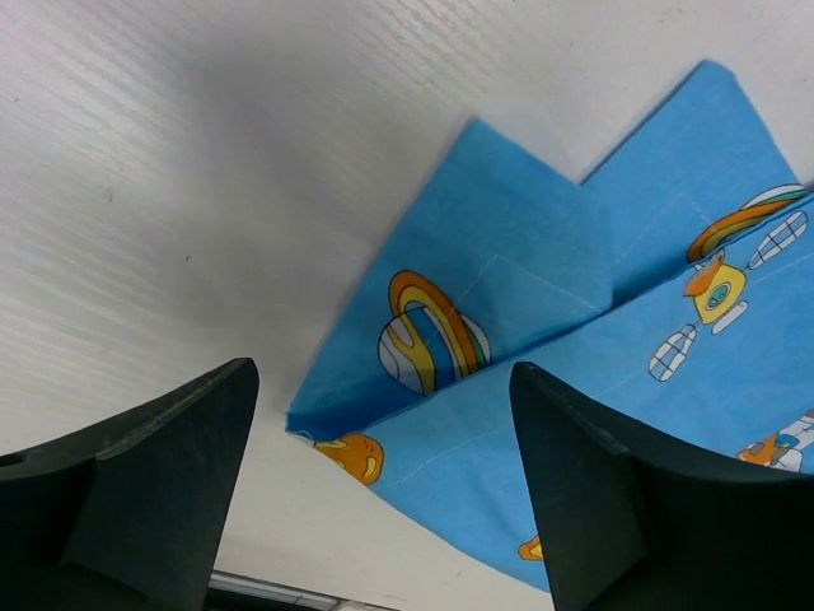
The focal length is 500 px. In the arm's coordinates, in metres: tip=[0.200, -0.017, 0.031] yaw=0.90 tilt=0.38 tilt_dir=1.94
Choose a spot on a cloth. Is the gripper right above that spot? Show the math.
Cloth: pixel (513, 264)
Where the gripper would land: (374, 334)
Gap right in the image ≈ 0.045 m
Gap up in the image ≈ 0.023 m
Image right, in the arm's axes = (cos(yaw), sin(yaw)) = (cos(0.90), sin(0.90)) = (0.622, 0.783)
Image up, in the arm's axes = (-sin(yaw), cos(yaw)) = (-0.783, 0.622)
Move = gap right * image right + gap up * image up = 0.045 * (0.622, 0.783) + 0.023 * (-0.783, 0.622) = (0.010, 0.050) m
Target = tip + move = (0.200, -0.017) + (0.010, 0.050) = (0.210, 0.033) m
Distance to move = sqrt(0.010^2 + 0.050^2) = 0.051 m
Lined up (within 0.02 m)? 0.051 >= 0.02, so no
